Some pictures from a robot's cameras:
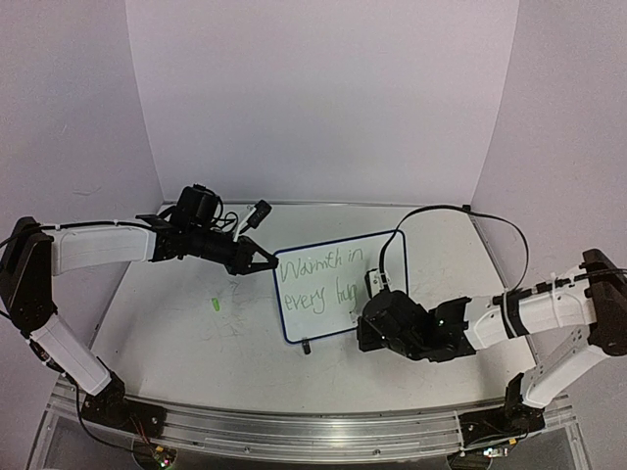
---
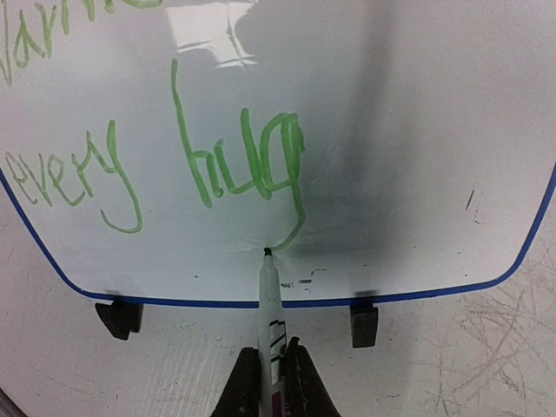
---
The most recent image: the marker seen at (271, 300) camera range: 0.108 m
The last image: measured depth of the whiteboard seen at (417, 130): 0.098 m
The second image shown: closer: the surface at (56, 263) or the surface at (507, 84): the surface at (507, 84)
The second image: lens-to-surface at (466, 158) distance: 0.102 m
